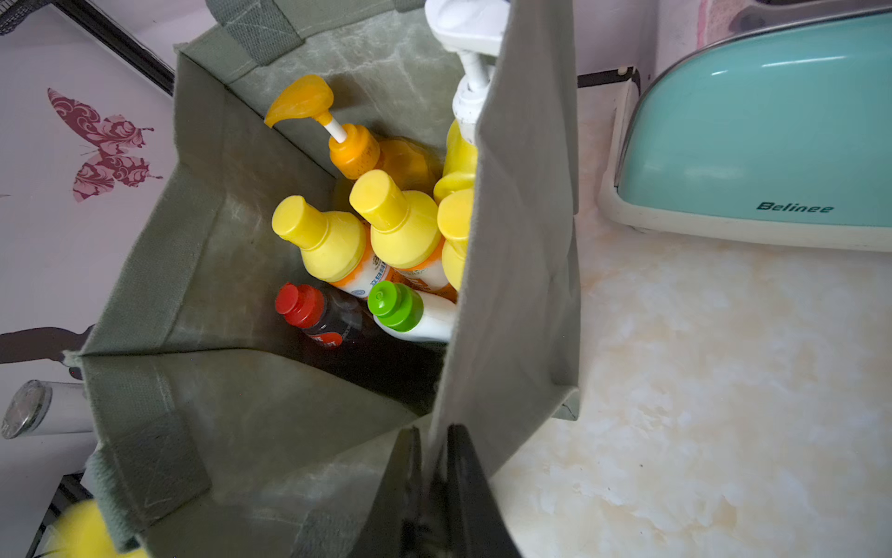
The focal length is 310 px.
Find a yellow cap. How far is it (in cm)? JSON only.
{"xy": [401, 214], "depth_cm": 20.1}
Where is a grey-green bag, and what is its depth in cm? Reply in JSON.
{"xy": [249, 427], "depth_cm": 17.9}
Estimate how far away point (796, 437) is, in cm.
25.4
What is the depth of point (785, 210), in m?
0.257
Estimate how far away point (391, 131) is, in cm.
26.2
